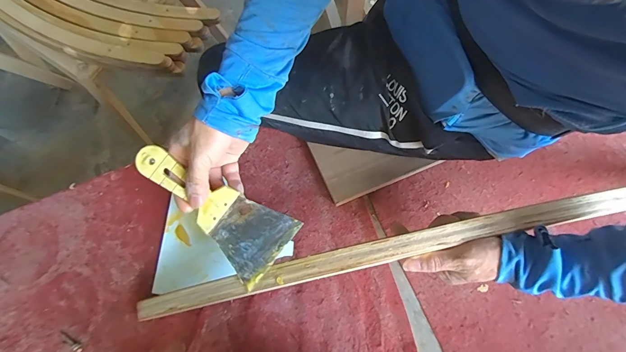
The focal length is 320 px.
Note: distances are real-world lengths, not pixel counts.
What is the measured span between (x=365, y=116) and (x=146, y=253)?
388 millimetres

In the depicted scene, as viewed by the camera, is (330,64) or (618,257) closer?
(618,257)

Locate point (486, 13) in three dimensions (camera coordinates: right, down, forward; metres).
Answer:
(0.149, -0.139, 0.278)

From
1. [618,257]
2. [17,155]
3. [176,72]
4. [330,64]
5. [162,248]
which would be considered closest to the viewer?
[618,257]

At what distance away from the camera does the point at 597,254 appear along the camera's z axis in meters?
0.307

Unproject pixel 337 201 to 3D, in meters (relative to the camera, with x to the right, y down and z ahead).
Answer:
(0.037, 0.039, 0.491)

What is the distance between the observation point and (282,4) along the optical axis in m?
0.330

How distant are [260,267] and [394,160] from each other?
0.846 ft

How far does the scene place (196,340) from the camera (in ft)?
1.518

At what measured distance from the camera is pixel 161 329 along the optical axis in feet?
1.537

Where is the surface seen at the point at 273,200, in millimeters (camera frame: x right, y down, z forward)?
(-62, 38, 515)

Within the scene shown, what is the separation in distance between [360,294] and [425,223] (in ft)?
0.482

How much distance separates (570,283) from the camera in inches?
12.39

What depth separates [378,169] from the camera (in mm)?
500

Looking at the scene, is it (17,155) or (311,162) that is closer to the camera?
(311,162)

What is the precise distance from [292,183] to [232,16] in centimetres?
125.5

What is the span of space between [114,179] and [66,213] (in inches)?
3.61

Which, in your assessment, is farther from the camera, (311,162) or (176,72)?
(176,72)

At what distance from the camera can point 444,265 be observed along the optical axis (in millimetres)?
359

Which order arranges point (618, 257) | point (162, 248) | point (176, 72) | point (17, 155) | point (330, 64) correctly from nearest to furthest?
1. point (618, 257)
2. point (330, 64)
3. point (162, 248)
4. point (176, 72)
5. point (17, 155)

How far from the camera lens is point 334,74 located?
0.421m

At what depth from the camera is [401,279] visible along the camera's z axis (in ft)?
1.585

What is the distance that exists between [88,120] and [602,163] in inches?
64.50
